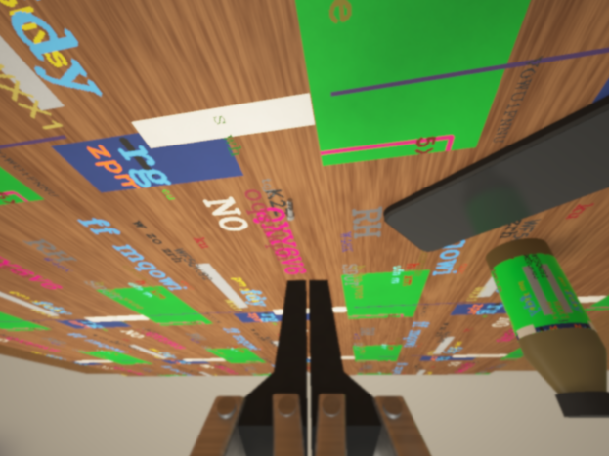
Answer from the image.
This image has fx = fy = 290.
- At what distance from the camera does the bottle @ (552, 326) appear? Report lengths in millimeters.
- 206 mm.
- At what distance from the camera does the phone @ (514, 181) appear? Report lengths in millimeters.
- 179 mm.
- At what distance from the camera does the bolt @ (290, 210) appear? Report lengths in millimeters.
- 212 mm.
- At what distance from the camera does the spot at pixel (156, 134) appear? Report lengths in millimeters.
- 165 mm.
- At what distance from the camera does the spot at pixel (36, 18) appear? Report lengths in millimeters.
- 119 mm.
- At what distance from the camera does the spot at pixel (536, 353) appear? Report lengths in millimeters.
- 210 mm.
